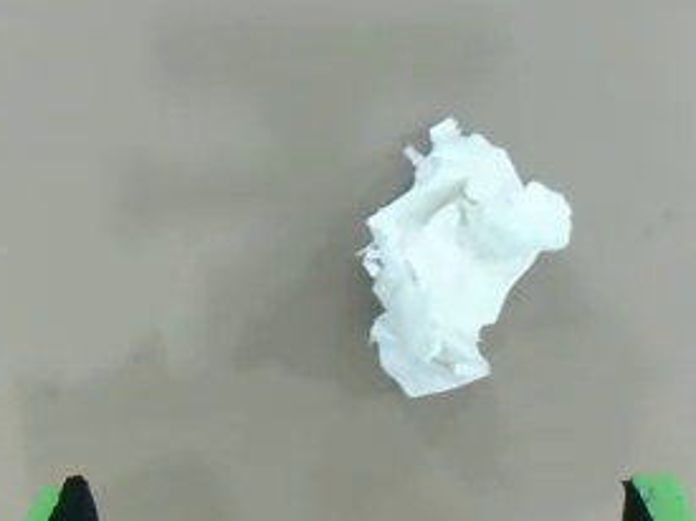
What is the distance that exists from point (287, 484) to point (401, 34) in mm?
115

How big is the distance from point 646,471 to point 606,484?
1.2 cm

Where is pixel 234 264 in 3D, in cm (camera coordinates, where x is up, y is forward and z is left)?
(-0.1, 22.1, 2.7)

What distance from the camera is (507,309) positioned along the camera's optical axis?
8.85 inches

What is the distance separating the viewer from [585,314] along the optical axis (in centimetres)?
22.6

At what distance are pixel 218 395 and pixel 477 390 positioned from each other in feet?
0.209

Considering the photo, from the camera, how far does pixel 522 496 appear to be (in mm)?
230

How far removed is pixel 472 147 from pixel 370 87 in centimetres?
2.9

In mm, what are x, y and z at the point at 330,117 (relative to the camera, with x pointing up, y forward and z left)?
(34, 219, 4)

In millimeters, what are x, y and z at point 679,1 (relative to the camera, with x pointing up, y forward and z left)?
(67, 220, -85)

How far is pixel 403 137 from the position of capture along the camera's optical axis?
0.723 ft

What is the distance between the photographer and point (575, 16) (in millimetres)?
220

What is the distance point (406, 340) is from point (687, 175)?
3.31 inches

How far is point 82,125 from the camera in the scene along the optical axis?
21.6cm

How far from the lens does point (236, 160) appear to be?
219mm

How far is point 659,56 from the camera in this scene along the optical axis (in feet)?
0.726

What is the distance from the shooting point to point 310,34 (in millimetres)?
217

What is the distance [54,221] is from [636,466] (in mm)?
161
